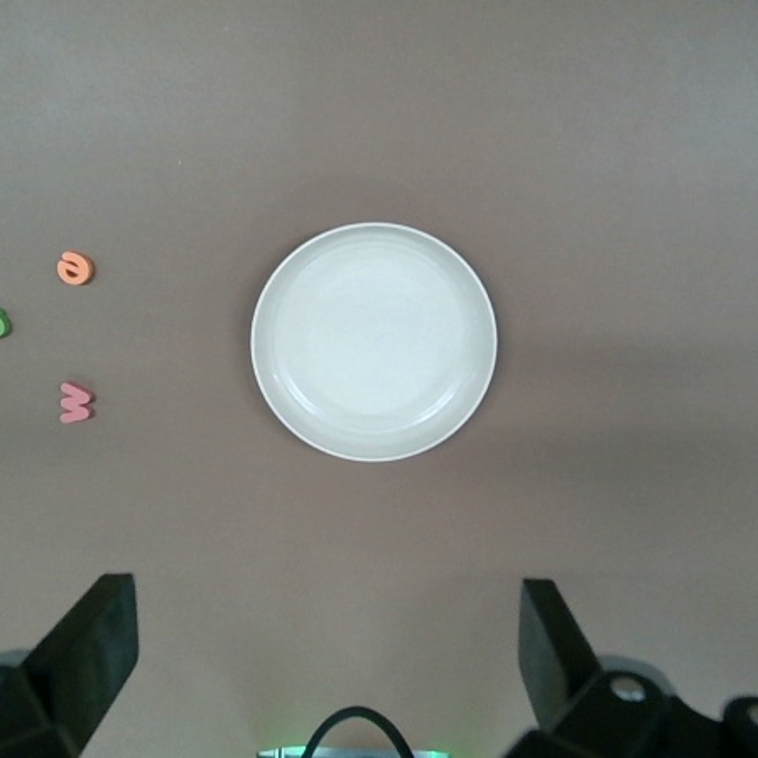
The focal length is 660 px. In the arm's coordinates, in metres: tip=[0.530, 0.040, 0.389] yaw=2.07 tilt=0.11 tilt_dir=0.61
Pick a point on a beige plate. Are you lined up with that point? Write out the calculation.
Beige plate: at (373, 341)
Going straight down, the gripper lands at: (353, 324)
Error right in the image ~ 0.016 m
Error up in the image ~ -0.014 m
Image right, in the arm's axes = (cos(yaw), sin(yaw)) = (cos(2.07), sin(2.07)) = (-0.479, 0.878)
Image up, in the arm's axes = (-sin(yaw), cos(yaw)) = (-0.878, -0.479)
Move = error right * image right + error up * image up = 0.016 * (-0.479, 0.878) + (-0.014) * (-0.878, -0.479) = (0.005, 0.021) m
Target = tip + move = (0.530, 0.040) + (0.005, 0.021) = (0.535, 0.061) m
Distance to move = sqrt(0.005**2 + 0.021**2) = 0.022 m
Lined up (within 0.02 m)? 0.022 >= 0.02, so no
